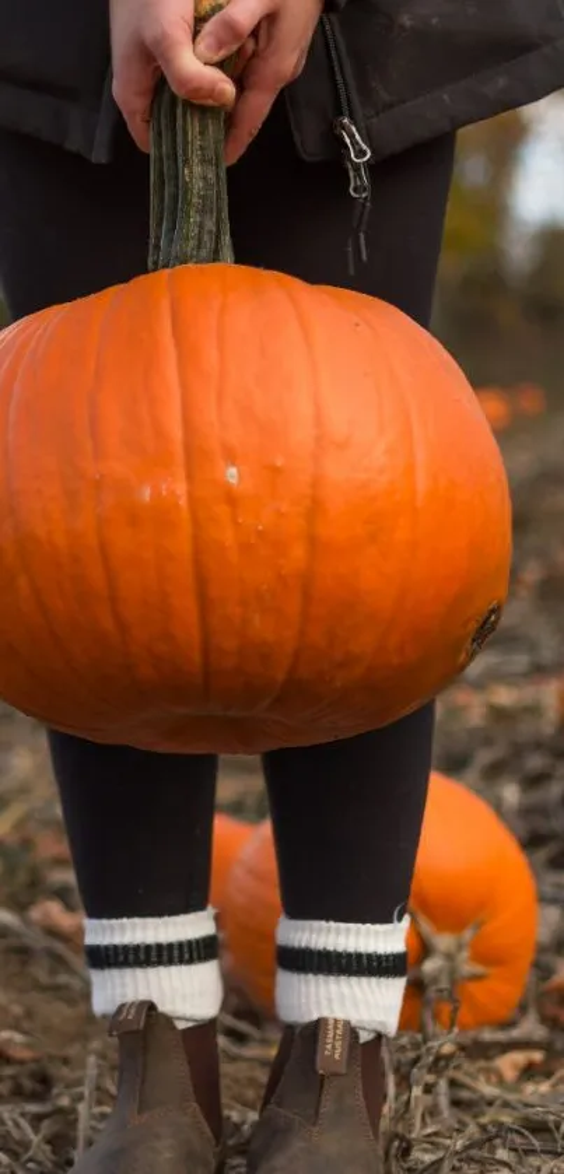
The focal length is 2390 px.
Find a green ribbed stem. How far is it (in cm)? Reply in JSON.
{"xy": [188, 184], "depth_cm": 161.8}
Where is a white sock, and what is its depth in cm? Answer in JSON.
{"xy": [156, 964], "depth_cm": 180.7}
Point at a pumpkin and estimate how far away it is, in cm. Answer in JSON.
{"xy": [442, 913], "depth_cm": 221.5}
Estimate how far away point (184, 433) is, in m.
1.555
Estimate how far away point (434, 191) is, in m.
1.822
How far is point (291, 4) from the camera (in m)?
1.622
